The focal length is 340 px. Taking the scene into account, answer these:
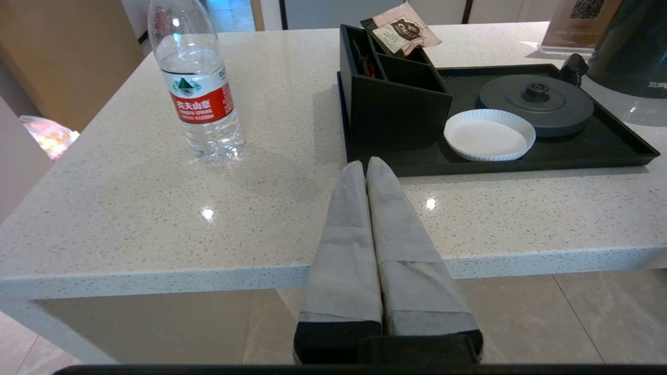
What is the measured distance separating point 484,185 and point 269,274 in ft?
0.801

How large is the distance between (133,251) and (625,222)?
0.480 meters

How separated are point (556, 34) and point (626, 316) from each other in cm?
108.6

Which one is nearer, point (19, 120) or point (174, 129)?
point (174, 129)

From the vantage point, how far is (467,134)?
0.425 meters

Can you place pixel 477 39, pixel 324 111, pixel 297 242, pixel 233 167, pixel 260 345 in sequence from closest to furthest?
pixel 297 242
pixel 233 167
pixel 324 111
pixel 477 39
pixel 260 345

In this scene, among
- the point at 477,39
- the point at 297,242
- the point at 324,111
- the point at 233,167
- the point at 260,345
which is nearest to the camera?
the point at 297,242

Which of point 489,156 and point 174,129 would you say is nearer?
point 489,156

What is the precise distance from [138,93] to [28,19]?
4.793ft

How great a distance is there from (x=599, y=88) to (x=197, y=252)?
0.613 metres

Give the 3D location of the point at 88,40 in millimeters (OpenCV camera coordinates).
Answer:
(-1383, -825, 1848)

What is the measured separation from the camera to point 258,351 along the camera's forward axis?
1056 millimetres

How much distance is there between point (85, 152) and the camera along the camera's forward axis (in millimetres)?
435

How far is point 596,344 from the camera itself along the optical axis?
110.5 centimetres

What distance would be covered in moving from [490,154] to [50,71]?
1.942 m

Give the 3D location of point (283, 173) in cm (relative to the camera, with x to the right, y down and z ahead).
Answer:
(-6.3, -1.9, 39.4)

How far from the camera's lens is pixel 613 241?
1.025ft

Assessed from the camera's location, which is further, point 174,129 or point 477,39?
point 477,39

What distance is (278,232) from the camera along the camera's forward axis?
0.332 metres

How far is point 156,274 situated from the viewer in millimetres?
306

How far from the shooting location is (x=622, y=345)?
1.100 m

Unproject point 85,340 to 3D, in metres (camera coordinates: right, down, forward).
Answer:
(-0.304, 0.182, 0.399)

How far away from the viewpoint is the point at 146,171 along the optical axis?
40.3cm
